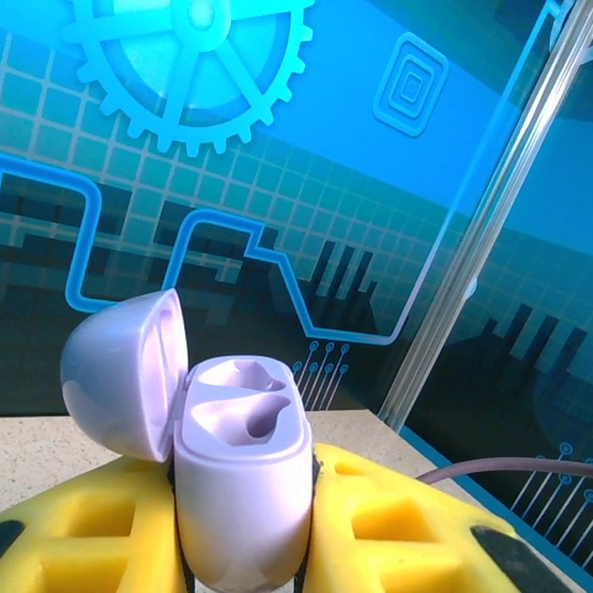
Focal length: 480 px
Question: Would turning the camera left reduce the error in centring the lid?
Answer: yes

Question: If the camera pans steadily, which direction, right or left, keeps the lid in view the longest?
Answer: left

